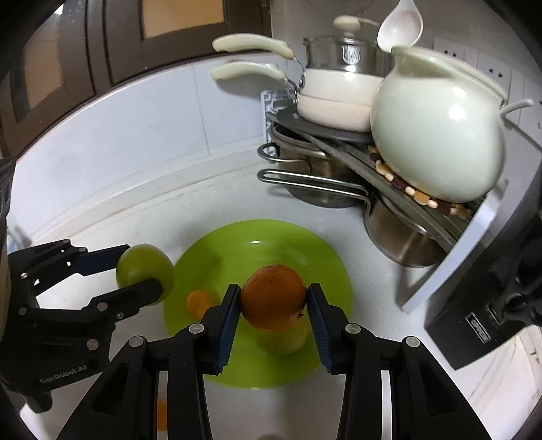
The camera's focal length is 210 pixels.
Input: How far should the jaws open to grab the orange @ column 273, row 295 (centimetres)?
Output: About 3.6 cm
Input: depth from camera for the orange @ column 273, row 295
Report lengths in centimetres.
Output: About 10.3 cm
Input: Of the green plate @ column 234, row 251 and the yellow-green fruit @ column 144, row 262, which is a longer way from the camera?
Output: The green plate
